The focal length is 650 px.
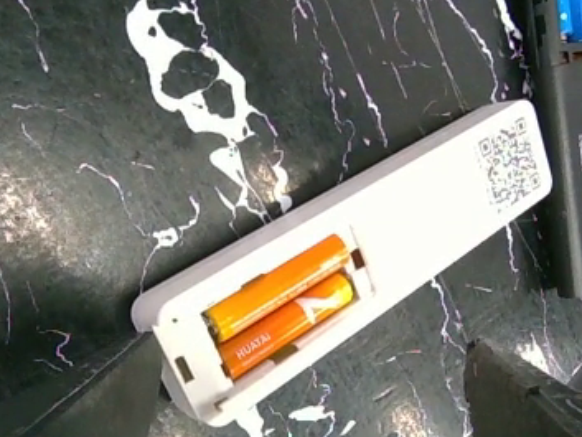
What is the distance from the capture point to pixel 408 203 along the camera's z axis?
18.7 cm

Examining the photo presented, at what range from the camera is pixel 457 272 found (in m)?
0.23

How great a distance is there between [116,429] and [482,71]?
0.18 meters

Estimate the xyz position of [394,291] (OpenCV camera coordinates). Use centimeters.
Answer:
(3.0, 2.1, 18.5)

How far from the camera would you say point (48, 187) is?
0.505 feet

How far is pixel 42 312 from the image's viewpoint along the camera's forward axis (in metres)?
0.15

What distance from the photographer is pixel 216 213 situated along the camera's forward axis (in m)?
0.18

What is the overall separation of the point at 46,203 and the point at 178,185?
0.110ft

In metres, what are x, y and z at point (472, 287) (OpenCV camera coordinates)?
(0.067, 0.026, 0.233)

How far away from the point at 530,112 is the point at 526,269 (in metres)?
0.07

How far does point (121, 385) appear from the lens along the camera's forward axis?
0.12 meters

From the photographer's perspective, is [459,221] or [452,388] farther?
[452,388]

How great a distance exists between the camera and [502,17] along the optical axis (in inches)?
9.46

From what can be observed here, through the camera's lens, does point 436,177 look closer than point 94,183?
No

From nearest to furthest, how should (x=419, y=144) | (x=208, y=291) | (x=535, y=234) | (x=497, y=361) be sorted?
(x=497, y=361) → (x=208, y=291) → (x=419, y=144) → (x=535, y=234)

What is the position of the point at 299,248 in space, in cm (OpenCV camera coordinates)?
(0.2, 0.8, 16.8)

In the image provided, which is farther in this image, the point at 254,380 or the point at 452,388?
the point at 452,388

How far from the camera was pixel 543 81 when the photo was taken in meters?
0.24

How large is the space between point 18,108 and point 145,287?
52 mm

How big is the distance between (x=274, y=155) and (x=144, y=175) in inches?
1.55

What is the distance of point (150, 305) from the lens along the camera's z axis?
15.5 centimetres

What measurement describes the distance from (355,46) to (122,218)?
0.09 meters

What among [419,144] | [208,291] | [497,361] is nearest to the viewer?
[497,361]
